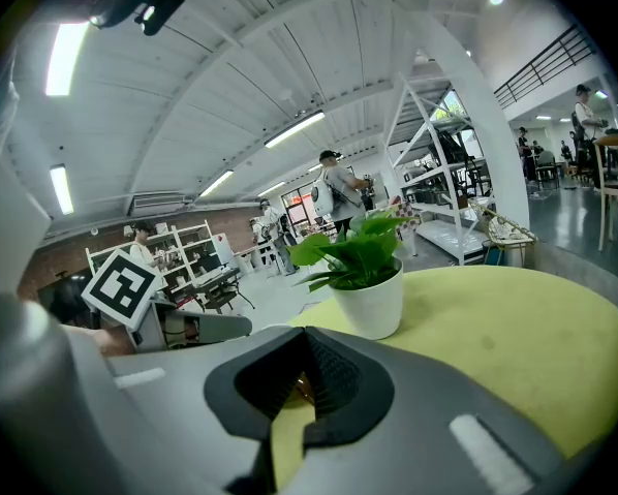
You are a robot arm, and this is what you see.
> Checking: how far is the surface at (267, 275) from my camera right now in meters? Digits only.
3.61
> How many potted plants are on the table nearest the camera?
There is one potted plant on the table.
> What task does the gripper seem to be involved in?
The gripper seems to be working at a round table, possibly to handle the potted plant.
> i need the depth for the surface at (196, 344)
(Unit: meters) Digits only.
0.12
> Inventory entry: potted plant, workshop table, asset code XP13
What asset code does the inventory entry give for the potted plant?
XP13
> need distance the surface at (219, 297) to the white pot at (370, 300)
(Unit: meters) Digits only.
2.18
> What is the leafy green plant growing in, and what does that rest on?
The plant is in a white pot that rests on a yellow-green table.
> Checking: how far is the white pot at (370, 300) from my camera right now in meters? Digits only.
0.17
